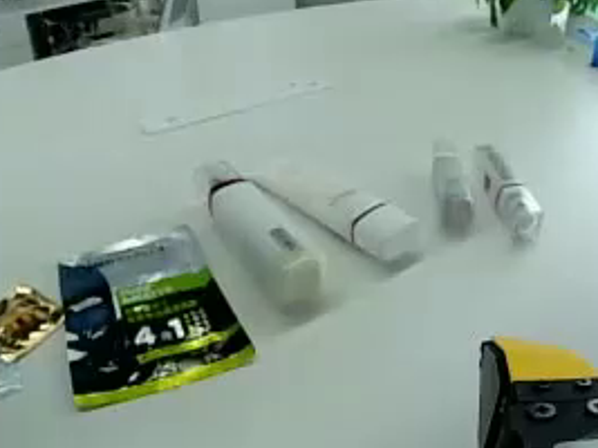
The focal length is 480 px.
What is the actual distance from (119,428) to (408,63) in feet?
2.405

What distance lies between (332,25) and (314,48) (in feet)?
0.700

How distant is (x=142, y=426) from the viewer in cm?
24.8

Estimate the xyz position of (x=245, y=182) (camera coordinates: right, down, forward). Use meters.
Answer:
(-0.046, -0.035, 0.401)

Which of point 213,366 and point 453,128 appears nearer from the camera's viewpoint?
point 213,366

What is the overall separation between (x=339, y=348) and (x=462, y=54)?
0.715m

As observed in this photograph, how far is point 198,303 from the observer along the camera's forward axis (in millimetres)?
330

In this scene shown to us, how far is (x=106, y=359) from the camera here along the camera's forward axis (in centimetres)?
28.5

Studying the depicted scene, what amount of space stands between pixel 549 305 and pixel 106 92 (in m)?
0.706

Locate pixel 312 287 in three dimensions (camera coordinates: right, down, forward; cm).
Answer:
(1.0, 4.4, 32.5)

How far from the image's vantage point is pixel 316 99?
2.138 ft

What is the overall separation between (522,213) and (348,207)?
15.1 centimetres

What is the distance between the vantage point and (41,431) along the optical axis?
23.5cm

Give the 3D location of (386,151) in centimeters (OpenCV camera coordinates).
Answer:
(9.8, -7.8, 51.8)

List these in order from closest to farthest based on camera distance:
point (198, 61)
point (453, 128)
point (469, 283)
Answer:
1. point (469, 283)
2. point (453, 128)
3. point (198, 61)

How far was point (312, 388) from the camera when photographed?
0.275m

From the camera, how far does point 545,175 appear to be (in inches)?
18.07

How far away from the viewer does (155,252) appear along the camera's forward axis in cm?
37.7

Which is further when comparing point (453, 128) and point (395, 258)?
point (453, 128)

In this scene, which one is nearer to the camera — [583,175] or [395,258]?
[395,258]

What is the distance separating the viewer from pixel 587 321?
295 millimetres

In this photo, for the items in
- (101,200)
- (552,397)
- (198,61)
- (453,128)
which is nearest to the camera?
(552,397)

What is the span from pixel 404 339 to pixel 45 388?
23.2cm
